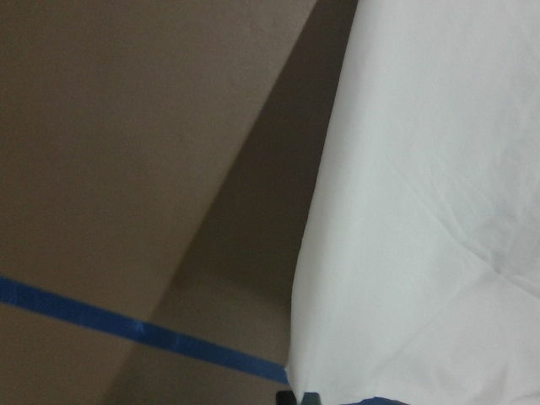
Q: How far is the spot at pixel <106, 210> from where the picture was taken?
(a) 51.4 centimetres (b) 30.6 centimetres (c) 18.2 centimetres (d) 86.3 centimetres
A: (c)
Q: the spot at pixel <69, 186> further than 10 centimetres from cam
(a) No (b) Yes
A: (b)
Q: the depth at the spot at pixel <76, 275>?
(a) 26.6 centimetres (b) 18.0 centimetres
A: (b)
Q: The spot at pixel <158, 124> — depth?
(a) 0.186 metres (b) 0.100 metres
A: (a)
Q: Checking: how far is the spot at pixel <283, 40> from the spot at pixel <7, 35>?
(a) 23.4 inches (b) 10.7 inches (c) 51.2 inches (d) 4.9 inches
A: (d)
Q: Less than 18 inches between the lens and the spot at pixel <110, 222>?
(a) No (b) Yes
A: (b)
